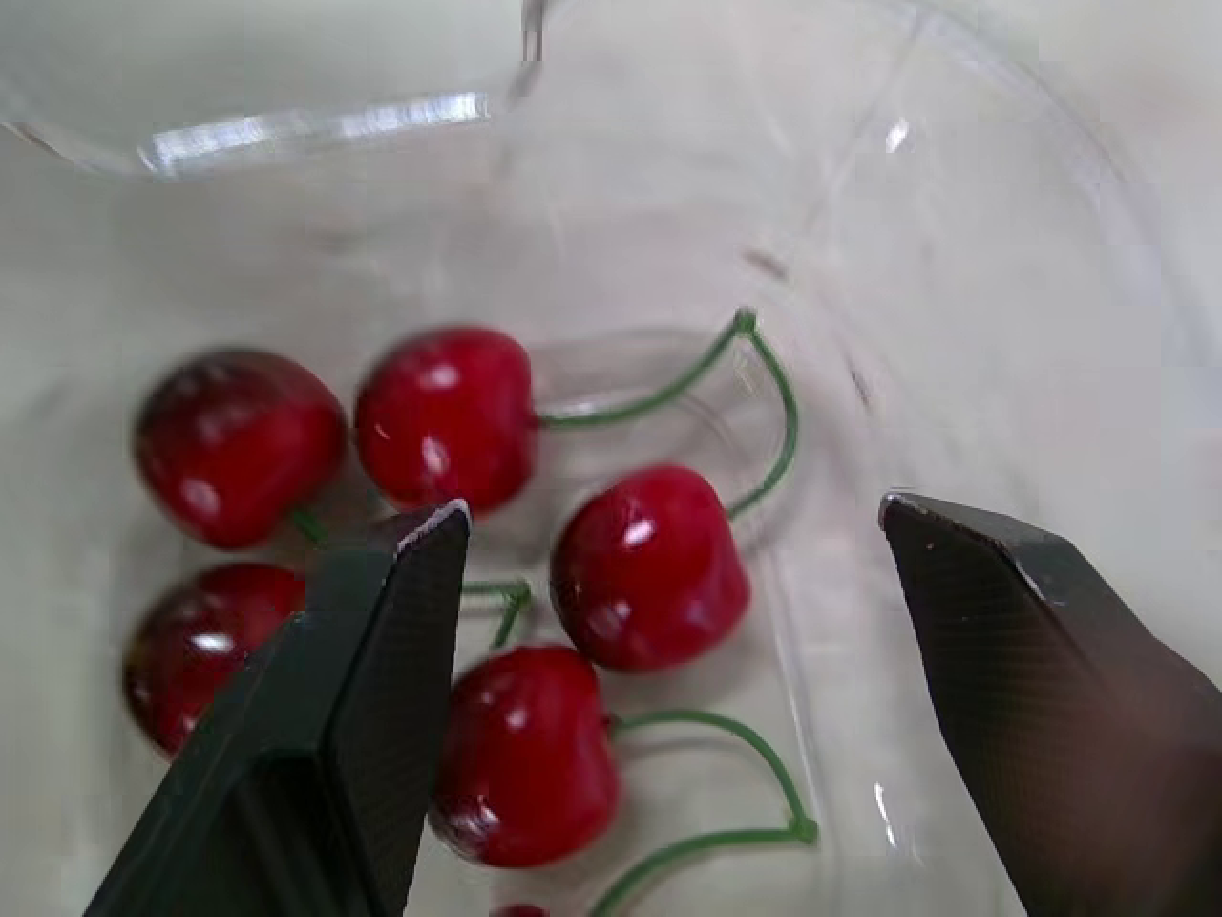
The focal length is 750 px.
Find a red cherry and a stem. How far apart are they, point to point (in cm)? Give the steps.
Red cherry: at (239, 434), depth ≈ 11.5 cm
Stem: at (804, 831), depth ≈ 12.3 cm
Gap in the image plane ≈ 11.1 cm
Depth gap = 12.3 - 11.5 = 0.8 cm
Distance = sqrt(gap in the image plane^2 + depth gap^2) = sqrt(11.1^2 + 0.8^2) = 11.1 cm
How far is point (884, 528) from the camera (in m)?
0.10
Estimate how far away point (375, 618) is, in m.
0.07
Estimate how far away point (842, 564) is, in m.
0.13
